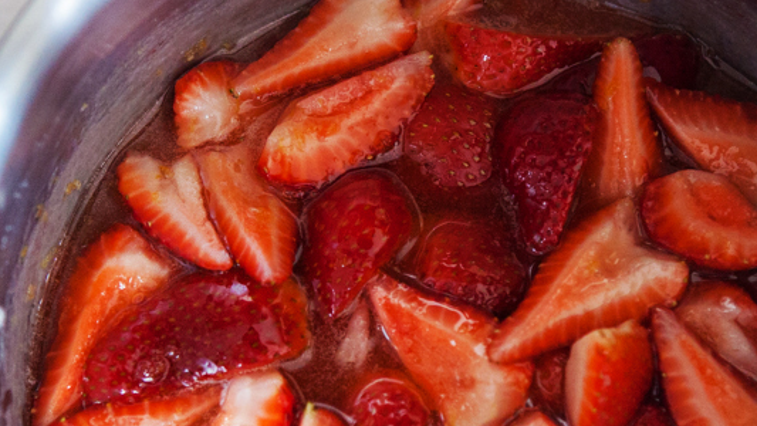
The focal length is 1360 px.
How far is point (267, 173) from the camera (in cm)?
23.5
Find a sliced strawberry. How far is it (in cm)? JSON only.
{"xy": [198, 337], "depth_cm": 22.7}
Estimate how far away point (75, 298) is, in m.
0.233
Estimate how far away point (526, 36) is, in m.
0.237
